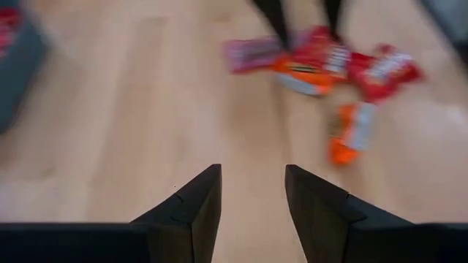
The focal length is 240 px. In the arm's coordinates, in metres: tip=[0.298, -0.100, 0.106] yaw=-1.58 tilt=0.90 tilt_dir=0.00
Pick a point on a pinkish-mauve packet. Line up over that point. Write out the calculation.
Pinkish-mauve packet: pixel (252, 54)
Spot straight below the gripper: (250, 224)
Error right in the picture ≈ 0.010 m
Error up in the picture ≈ 0.211 m
Picture right, in the arm's axes = (cos(yaw), sin(yaw)) = (cos(-1.58), sin(-1.58)) = (-0.009, -1.000)
Picture up, in the arm's axes = (-sin(yaw), cos(yaw)) = (1.000, -0.009)
Move = error right · picture right + error up · picture up = 0.010 · (-0.009, -1.000) + 0.211 · (1.000, -0.009) = (0.211, -0.012) m
Target = tip + move = (0.298, -0.100) + (0.211, -0.012) = (0.509, -0.112) m
Distance to move = √(0.211² + (-0.012)²) = 0.211 m
Lined up before moving (within 0.02 m)? 0.211 ≥ 0.02, so no
